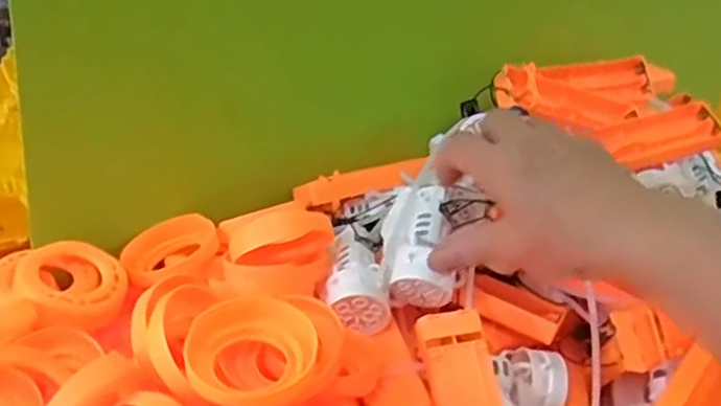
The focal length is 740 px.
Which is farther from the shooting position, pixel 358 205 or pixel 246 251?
pixel 358 205

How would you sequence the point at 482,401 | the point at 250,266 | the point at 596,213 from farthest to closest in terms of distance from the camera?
the point at 250,266
the point at 482,401
the point at 596,213

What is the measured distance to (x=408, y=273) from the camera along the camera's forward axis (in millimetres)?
392

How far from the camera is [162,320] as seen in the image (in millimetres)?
330

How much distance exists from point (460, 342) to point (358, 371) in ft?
0.174

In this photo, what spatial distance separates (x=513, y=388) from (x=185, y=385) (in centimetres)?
17.2

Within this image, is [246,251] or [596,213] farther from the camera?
[246,251]

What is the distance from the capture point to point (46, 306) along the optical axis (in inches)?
14.78

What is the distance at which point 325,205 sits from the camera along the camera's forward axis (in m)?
0.484

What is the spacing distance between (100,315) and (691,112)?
38.7 centimetres

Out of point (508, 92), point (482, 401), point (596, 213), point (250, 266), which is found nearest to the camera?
point (596, 213)

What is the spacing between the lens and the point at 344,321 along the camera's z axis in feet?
1.298

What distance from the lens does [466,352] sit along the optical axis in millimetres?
369

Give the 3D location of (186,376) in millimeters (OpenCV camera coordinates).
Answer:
(-75, 74, 320)

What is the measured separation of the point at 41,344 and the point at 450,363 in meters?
0.198

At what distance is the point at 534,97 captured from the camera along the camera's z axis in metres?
0.464

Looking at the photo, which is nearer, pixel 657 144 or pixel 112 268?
pixel 112 268

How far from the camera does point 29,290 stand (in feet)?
1.258

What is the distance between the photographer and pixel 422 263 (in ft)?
1.281

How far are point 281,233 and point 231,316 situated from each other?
7.3 centimetres

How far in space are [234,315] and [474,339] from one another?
123mm

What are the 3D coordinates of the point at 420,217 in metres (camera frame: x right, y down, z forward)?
(0.034, 0.008, 0.419)

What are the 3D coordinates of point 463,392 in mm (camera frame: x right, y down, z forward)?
(50, 92, 361)
